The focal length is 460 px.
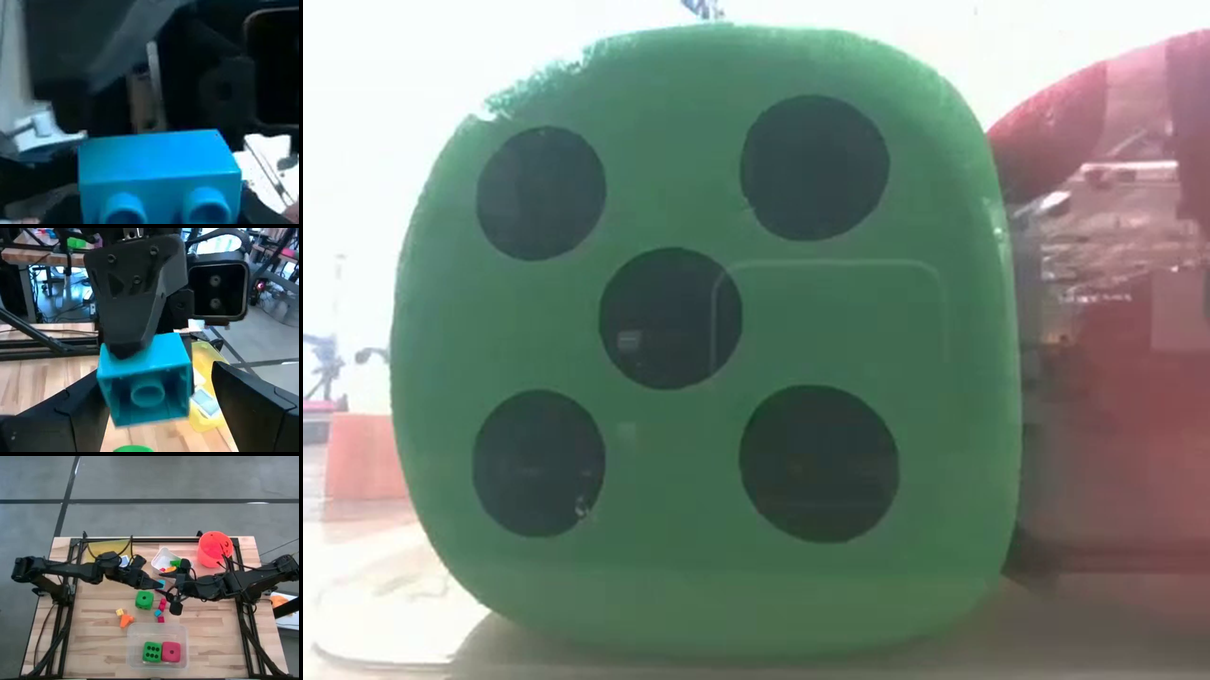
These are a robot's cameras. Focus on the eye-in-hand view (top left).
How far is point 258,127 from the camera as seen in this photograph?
169mm

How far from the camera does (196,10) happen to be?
6.27 inches

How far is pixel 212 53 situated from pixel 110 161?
0.264 feet

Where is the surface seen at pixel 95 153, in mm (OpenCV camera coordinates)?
(-11, 8, 94)

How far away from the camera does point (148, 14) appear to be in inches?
4.01

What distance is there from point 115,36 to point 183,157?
0.090 ft

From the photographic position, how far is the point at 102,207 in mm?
85

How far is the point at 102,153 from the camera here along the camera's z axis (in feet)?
0.308

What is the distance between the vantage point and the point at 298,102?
0.166m

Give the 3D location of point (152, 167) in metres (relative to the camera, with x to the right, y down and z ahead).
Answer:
(0.000, 0.011, 0.089)

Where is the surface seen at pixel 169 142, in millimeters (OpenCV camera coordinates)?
(4, 6, 99)

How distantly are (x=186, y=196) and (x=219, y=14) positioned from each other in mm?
94

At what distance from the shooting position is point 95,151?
0.095 metres

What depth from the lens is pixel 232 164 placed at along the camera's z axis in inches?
3.55

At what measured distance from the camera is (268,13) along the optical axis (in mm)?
156
